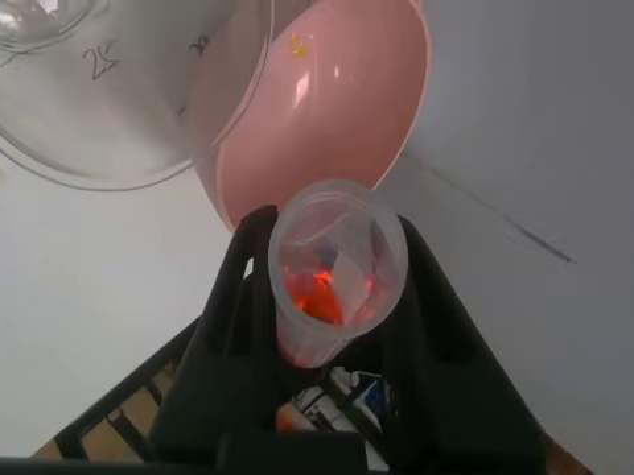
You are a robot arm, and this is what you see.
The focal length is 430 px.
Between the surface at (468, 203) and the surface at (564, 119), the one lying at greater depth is the surface at (468, 203).
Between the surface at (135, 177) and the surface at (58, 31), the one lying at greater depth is the surface at (135, 177).
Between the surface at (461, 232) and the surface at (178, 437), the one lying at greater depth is the surface at (461, 232).
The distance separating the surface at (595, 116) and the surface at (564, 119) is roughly 1.9 cm.
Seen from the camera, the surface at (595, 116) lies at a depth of 26.9 cm.
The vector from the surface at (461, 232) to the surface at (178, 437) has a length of 43.4 cm.
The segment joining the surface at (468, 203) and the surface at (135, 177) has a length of 30.8 cm.
